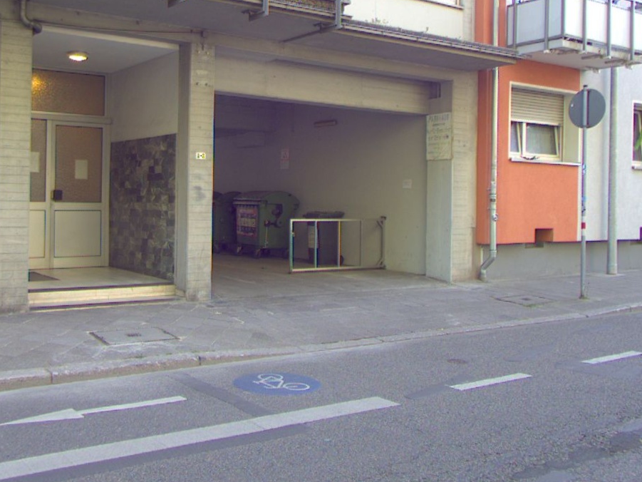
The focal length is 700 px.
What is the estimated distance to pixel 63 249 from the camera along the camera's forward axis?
35.1 ft

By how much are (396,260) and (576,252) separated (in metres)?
3.94

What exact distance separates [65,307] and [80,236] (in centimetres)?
296

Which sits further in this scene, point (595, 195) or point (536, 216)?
point (595, 195)

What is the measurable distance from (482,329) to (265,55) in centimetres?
488

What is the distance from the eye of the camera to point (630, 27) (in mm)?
13848

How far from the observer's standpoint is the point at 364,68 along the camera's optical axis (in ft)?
39.3

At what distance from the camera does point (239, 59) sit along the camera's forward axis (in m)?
10.3

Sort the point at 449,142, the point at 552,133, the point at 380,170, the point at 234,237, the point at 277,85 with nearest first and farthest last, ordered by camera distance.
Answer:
the point at 277,85 < the point at 449,142 < the point at 380,170 < the point at 552,133 < the point at 234,237

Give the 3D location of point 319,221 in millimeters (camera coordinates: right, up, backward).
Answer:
(-68, 395, -14586)

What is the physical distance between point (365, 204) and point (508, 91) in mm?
3308

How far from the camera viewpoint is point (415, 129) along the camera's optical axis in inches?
527

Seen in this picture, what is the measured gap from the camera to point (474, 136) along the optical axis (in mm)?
13023

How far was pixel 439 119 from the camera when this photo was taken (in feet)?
41.8

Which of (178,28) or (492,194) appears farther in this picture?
(492,194)

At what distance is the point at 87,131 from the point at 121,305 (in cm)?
407

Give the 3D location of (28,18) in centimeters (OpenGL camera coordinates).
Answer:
(-336, 247, -753)

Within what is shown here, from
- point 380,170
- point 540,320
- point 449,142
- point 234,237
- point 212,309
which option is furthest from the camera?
point 234,237

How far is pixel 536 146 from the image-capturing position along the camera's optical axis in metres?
15.1

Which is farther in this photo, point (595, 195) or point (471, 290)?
point (595, 195)

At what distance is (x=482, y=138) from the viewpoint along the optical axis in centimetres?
1296

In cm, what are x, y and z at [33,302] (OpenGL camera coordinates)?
(-342, -73, -798)

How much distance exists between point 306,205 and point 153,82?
21.1 feet
